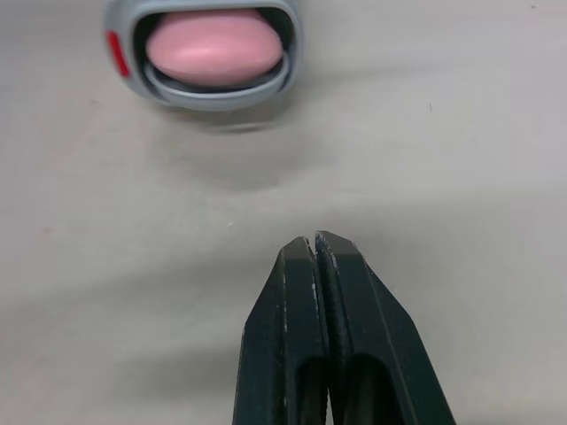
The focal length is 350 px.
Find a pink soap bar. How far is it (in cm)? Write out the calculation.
Pixel: (207, 48)
Opposite edges: (146, 51), (281, 45)
Apparent size = √((281 − 146)² + (51 − 45)²) = 135 px
Actual size ≈ 4.7 cm
Distance = focal length × actual size / apparent size = 350 × 4.7 / 135 = 12.2 cm
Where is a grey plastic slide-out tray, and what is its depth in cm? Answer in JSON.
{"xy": [130, 18], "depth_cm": 11.7}
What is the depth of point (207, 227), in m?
0.137
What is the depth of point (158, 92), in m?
0.131
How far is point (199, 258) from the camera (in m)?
0.130
